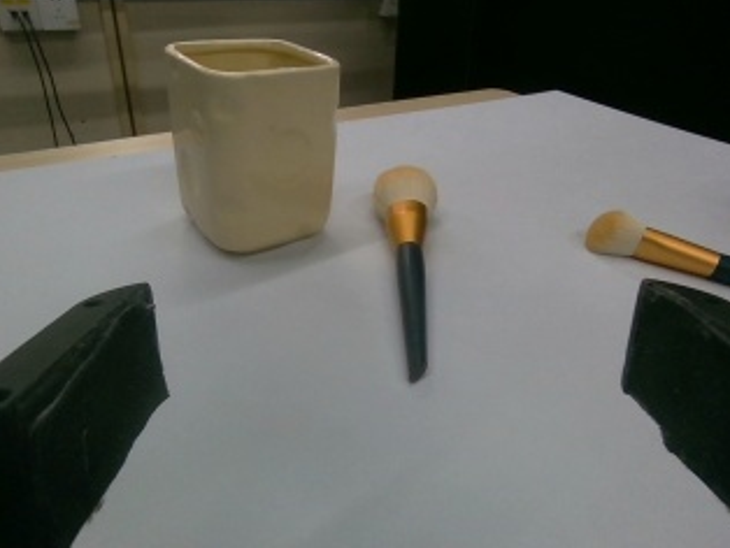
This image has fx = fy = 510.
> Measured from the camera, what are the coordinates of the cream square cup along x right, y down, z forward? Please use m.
(-0.047, -0.069, 0.264)
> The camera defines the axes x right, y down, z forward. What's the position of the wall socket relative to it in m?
(-0.726, -0.609, 1.185)
